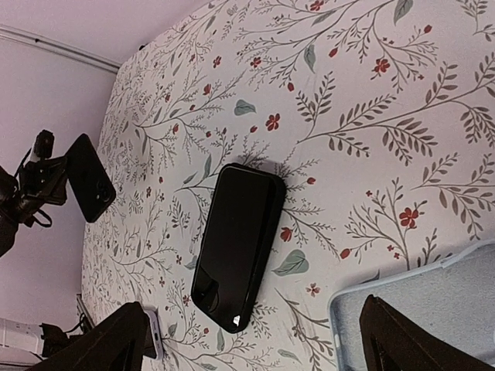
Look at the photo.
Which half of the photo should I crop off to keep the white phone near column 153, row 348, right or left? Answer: Right
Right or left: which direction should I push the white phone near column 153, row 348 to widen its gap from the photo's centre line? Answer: Left
